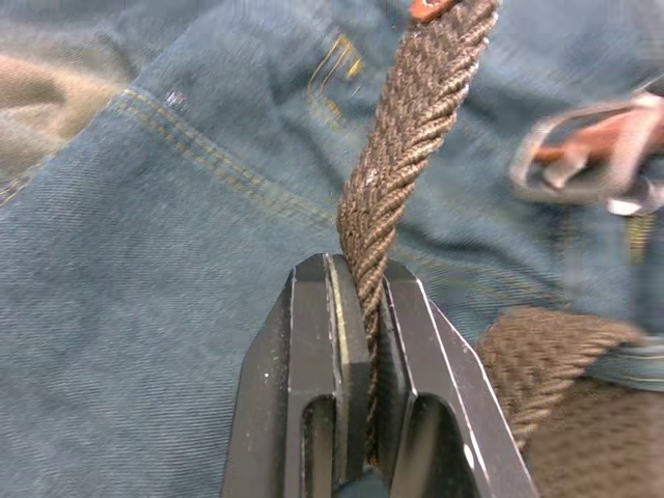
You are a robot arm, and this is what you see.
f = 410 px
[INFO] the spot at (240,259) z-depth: 165 mm
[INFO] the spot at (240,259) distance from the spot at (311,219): 34 mm
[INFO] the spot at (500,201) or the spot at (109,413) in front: the spot at (109,413)
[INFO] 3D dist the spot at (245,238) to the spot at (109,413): 80 mm
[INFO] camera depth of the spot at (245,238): 168 mm
